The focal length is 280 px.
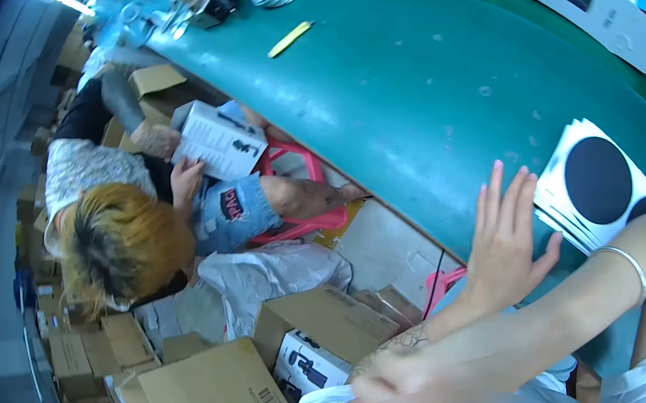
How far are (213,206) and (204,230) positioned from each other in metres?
0.071

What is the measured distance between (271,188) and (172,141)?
285 mm

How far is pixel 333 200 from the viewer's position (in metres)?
0.874

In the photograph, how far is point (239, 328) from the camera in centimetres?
71.4

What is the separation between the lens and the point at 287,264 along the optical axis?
81.0 cm

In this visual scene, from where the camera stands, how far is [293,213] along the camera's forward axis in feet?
2.517

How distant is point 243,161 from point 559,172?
712 mm

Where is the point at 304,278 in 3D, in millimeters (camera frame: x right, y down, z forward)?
(-59, 233, 819)

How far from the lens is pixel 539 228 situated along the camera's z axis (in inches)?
9.06

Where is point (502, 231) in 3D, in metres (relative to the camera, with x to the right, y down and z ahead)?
(0.168, 0.026, 0.219)

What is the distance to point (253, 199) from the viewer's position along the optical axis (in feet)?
2.262

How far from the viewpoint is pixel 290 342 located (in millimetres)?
661

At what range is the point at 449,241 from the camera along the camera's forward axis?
0.924 feet

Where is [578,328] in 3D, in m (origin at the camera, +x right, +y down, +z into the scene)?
(0.133, 0.065, 0.085)

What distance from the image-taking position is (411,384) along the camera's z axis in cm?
9.0
